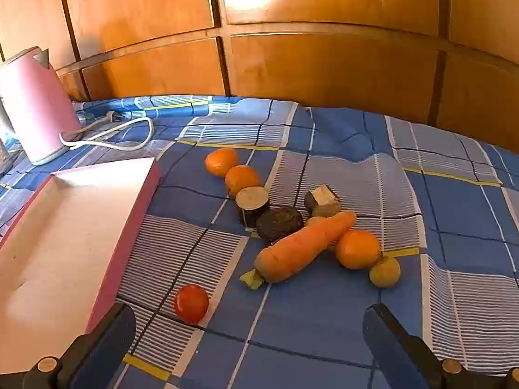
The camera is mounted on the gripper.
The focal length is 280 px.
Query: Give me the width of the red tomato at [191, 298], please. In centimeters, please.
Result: roughly 2.6 cm
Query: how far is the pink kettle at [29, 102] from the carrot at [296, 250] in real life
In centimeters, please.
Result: roughly 56.2 cm
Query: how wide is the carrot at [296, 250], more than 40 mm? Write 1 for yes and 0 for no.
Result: 0
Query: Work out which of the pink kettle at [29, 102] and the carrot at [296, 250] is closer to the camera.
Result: the carrot
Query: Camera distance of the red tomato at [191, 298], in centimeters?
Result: roughly 20.7 cm
